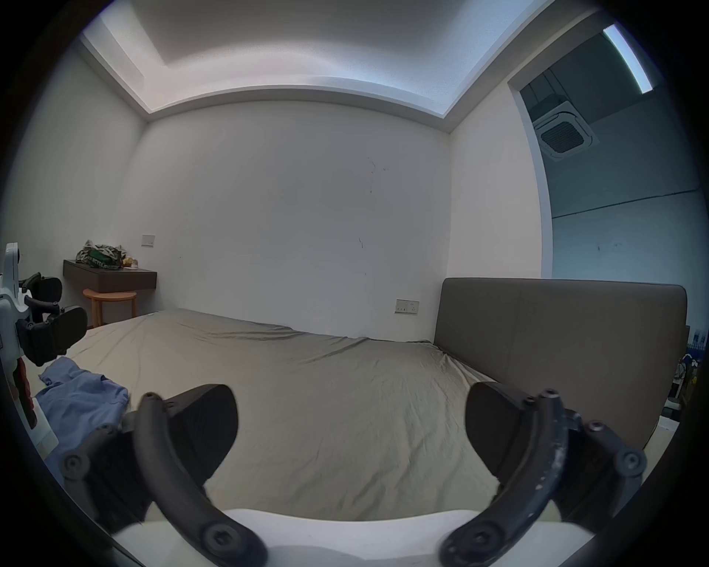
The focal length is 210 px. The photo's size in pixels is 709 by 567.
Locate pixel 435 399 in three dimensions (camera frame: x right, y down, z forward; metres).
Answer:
(0.297, 0.425, 0.658)

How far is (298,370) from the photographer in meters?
0.785

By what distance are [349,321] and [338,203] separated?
32.02 inches

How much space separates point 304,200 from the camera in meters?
1.345

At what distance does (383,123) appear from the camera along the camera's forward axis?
1.403m

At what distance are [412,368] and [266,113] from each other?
2.124m

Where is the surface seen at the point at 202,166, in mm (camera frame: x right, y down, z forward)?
(-1215, -942, 1209)

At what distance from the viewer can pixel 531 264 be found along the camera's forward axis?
744 mm

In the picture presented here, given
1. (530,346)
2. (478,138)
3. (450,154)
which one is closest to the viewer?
(530,346)

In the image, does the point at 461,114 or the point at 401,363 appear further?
the point at 461,114

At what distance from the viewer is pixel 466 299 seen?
3.718ft

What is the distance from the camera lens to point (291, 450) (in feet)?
1.165

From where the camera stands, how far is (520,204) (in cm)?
80.8

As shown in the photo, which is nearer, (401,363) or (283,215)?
(401,363)

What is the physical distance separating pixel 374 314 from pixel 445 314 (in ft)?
1.630

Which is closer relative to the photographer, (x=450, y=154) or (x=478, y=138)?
(x=478, y=138)

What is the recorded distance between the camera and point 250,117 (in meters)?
1.241

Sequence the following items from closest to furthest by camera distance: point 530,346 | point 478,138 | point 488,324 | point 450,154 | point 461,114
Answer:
point 530,346 < point 488,324 < point 478,138 < point 461,114 < point 450,154

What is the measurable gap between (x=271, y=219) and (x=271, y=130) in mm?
775

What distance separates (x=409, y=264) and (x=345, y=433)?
3.979 ft

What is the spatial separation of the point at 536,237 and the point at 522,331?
17.11 inches

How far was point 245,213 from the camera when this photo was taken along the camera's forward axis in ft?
4.227

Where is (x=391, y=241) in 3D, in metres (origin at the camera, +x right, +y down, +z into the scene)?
(0.255, -0.302, 1.438)
